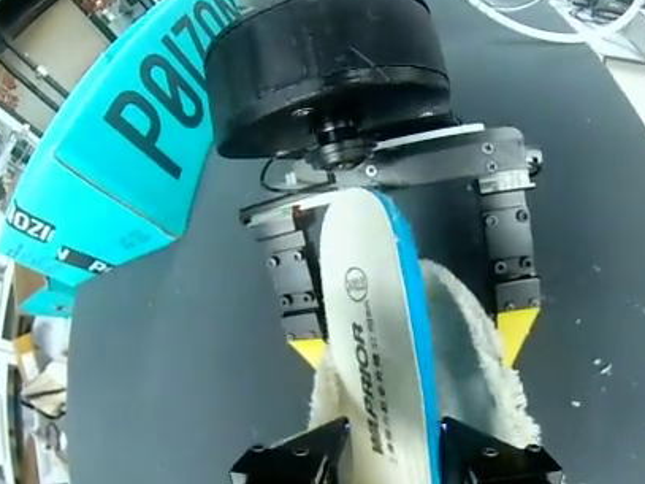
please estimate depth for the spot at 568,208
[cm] roughly 16.5 cm
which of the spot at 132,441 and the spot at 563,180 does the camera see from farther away the spot at 132,441
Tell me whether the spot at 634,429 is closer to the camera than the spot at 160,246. yes
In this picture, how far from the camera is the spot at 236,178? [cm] roughly 29.8 cm
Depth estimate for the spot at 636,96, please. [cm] roughly 17.6 cm
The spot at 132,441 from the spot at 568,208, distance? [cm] roughly 39.5 cm
